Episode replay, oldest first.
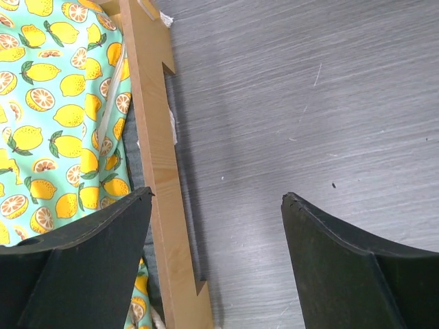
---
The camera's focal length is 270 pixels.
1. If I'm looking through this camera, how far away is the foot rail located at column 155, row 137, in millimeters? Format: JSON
{"result_mm": 248}
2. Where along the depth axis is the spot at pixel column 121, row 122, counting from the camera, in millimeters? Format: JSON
{"result_mm": 254}
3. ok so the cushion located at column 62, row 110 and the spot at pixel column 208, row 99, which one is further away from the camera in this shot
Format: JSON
{"result": "spot at pixel column 208, row 99"}
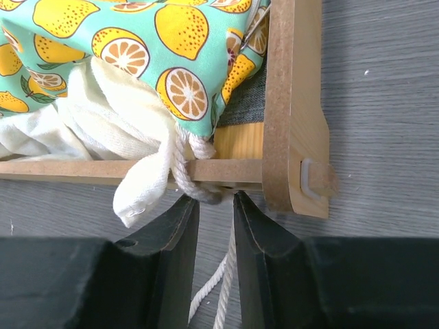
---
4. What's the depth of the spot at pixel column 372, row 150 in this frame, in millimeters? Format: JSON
{"result_mm": 173}
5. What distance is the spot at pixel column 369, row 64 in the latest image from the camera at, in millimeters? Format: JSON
{"result_mm": 184}
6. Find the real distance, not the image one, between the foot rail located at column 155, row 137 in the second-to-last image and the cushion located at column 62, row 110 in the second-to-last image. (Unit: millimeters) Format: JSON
{"result_mm": 81}
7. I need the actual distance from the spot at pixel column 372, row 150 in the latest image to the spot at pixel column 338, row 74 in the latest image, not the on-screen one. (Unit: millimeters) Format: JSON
{"result_mm": 61}
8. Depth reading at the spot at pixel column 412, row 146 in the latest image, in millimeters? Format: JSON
{"result_mm": 163}
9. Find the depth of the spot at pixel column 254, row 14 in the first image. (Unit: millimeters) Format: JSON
{"result_mm": 328}
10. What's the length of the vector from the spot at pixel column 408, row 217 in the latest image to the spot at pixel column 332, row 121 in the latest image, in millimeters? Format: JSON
{"result_mm": 76}
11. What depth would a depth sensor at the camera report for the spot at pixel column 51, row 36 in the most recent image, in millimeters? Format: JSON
{"result_mm": 99}
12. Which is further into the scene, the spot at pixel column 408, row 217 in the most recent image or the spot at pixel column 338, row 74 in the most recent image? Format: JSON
{"result": "spot at pixel column 338, row 74 in the most recent image"}
